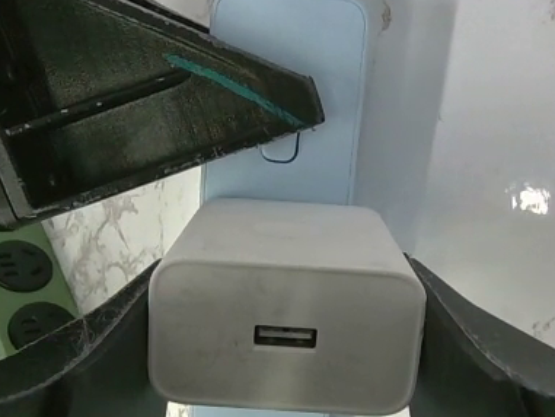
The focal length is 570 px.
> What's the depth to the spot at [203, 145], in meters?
0.153 meters.
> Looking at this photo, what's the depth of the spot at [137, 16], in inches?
5.6 inches.
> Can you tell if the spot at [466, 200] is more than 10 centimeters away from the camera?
Yes.
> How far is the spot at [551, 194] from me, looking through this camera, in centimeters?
14.8 centimeters.
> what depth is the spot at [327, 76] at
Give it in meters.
0.157 meters.
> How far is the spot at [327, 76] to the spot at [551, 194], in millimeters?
68 millimeters.
